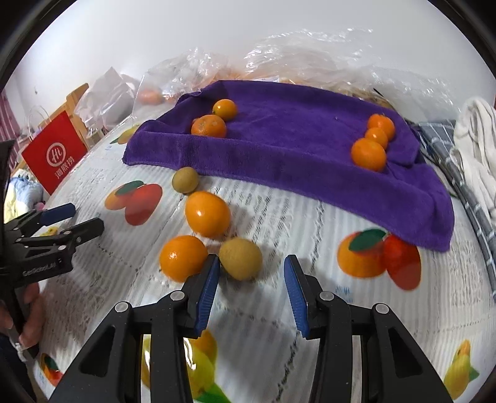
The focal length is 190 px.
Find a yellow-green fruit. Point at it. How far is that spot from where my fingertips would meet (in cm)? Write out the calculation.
Where the fingertips would meet: at (253, 263), depth ≈ 12.9 cm
Yellow-green fruit: at (241, 258), depth ≈ 10.9 cm
Ahead = object depth - fingertip depth = 10.9 - 12.9 = -2.0 cm
Right of the fingertips ≈ -0.7 cm
Down from the fingertips ≈ -0.9 cm
Total distance = √(ahead² + right² + down²) = √((-2.0)² + (-0.7)² + (-0.9)²) = 2.3 cm
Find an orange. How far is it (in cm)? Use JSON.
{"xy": [183, 257], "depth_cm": 10.5}
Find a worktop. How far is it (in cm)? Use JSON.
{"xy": [279, 325], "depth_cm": 10.1}
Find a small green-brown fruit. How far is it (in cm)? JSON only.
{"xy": [184, 179], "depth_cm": 15.9}
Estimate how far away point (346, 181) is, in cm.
13.5
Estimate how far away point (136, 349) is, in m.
0.05
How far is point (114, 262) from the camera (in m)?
0.13
